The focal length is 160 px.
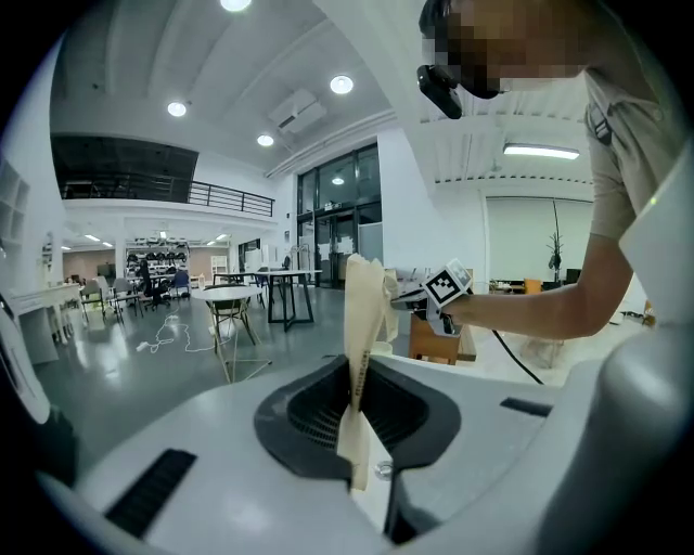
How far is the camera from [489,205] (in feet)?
9.227

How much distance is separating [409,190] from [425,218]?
0.831 meters

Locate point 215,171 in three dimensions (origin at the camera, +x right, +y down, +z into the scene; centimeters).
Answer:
(-473.5, -367.9, 430.7)

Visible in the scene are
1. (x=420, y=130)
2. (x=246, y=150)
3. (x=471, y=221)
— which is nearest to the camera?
(x=420, y=130)

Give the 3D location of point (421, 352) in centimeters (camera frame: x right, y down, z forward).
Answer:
(60.9, 65.3, 122.4)

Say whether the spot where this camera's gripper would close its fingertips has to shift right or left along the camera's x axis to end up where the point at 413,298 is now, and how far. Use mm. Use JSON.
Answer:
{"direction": "right", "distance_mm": 149}

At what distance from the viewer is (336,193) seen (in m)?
5.309

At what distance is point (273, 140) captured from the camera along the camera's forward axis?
183.69 inches

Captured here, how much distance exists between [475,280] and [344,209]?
4162 mm

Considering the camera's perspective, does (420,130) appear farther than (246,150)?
No

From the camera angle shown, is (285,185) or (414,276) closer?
(414,276)

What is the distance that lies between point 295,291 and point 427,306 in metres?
5.325

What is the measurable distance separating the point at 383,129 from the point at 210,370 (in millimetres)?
6094

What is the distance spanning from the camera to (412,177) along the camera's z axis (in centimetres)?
357.0

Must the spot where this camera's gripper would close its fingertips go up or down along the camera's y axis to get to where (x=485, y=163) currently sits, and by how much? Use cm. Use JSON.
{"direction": "up", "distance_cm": 209.4}

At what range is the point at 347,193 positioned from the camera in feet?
16.584

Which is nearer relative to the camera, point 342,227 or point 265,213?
point 342,227

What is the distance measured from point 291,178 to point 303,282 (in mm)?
5749

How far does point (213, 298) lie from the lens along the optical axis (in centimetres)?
84.2

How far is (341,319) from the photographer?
2518 millimetres

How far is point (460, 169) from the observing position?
99.62 inches

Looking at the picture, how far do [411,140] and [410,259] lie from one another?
2658 millimetres

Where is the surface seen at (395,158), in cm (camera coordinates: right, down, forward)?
(124.3, -306.7, 371.3)

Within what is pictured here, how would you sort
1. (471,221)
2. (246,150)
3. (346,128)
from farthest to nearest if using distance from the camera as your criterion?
1. (246,150)
2. (346,128)
3. (471,221)

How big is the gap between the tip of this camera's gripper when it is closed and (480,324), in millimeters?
315

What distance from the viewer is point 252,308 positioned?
3080 millimetres

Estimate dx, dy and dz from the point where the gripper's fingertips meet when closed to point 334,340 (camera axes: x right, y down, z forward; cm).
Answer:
(-16.1, 69.6, 165.9)
